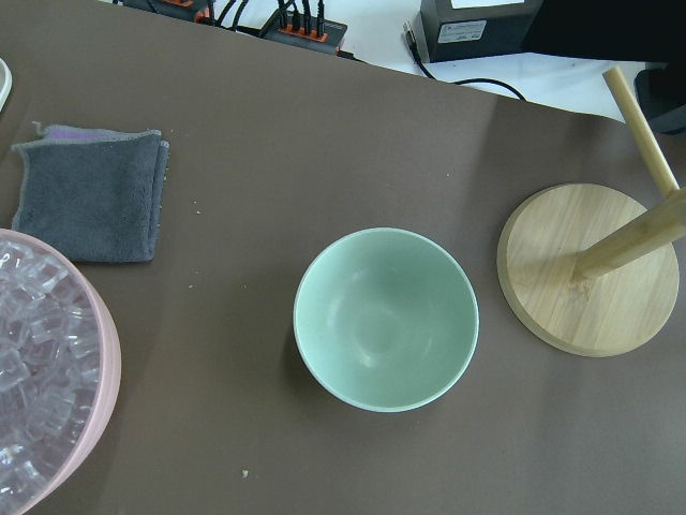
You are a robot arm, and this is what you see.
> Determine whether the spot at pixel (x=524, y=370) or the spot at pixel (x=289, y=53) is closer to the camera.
It looks like the spot at pixel (x=524, y=370) is nearer.
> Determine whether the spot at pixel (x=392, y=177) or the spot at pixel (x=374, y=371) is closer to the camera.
It looks like the spot at pixel (x=374, y=371) is nearer.
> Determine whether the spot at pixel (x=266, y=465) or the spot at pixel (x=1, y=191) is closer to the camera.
It looks like the spot at pixel (x=266, y=465) is nearer.
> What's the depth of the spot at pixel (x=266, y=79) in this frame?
48.1 cm.
